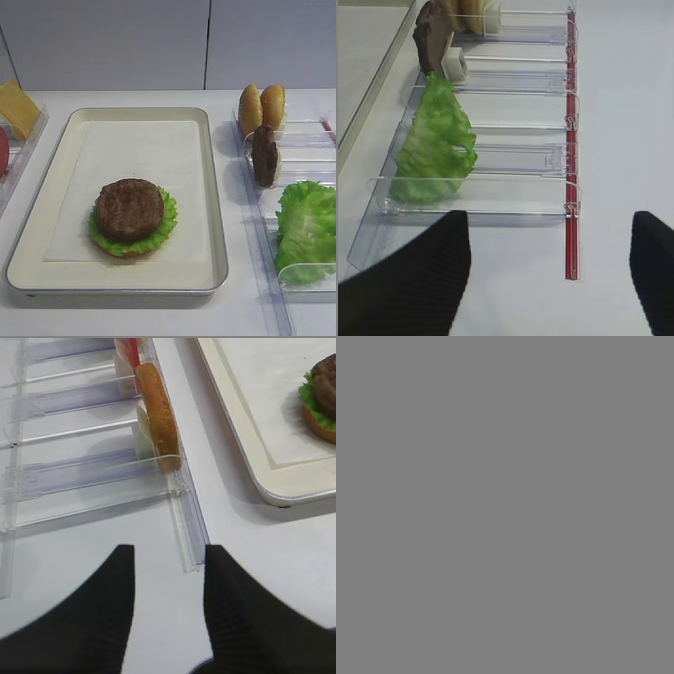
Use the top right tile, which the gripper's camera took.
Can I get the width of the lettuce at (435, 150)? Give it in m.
0.064
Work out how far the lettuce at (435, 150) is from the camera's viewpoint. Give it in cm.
29.1
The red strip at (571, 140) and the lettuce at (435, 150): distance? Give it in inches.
5.6
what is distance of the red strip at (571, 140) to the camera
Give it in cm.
36.6
